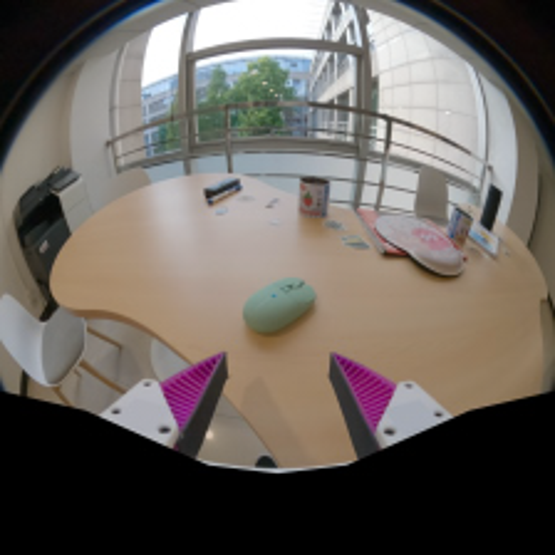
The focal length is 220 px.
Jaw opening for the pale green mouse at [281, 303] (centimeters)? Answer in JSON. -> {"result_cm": 5.1}
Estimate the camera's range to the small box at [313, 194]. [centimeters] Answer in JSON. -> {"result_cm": 45.2}
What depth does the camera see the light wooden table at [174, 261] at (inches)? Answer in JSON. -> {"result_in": 14.5}
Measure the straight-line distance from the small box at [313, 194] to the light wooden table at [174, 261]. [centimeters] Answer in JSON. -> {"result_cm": 32.1}
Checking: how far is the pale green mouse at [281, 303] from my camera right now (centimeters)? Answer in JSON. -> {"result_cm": 25.5}
